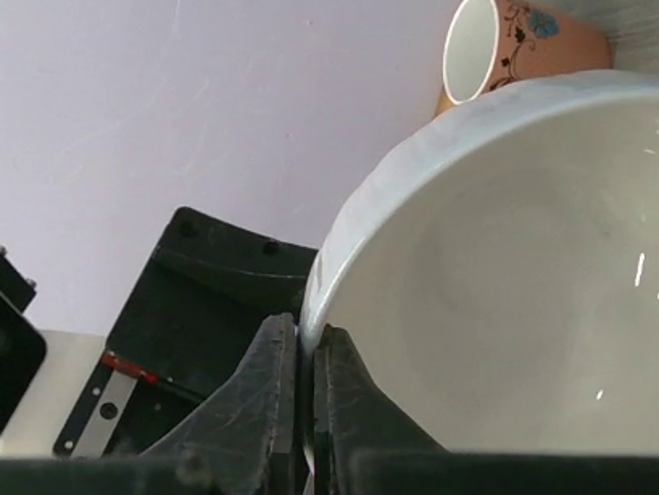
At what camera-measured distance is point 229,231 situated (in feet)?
0.843

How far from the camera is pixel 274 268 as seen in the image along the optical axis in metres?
0.250

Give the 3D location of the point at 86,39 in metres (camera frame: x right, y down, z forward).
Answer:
(-0.237, -0.202, 0.677)

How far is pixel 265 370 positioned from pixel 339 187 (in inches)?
26.30

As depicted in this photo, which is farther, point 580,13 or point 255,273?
point 580,13

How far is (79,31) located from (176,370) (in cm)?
53.8

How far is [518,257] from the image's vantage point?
0.164 metres

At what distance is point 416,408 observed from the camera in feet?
0.554

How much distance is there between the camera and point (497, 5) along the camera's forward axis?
469 millimetres

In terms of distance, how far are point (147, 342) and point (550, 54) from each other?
36.5 cm

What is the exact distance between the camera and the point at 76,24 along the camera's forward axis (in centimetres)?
67.2

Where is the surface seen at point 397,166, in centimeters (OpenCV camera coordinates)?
(1.3, -1.5, 13.1)

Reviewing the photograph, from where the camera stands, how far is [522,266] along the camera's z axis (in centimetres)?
16.5

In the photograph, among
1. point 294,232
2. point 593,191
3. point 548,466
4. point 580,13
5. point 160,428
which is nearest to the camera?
point 548,466

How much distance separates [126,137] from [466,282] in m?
0.601

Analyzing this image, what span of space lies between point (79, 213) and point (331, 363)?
0.644m

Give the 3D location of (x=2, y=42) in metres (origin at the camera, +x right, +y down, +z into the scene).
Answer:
(-0.311, -0.194, 0.657)

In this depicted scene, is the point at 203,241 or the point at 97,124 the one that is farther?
the point at 97,124

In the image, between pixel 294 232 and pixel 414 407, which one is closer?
pixel 414 407

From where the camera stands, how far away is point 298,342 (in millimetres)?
130

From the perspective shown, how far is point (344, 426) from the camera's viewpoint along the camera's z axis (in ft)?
0.290

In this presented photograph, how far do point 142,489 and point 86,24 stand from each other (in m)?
0.717

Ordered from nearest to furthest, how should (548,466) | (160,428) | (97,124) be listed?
(548,466) → (160,428) → (97,124)
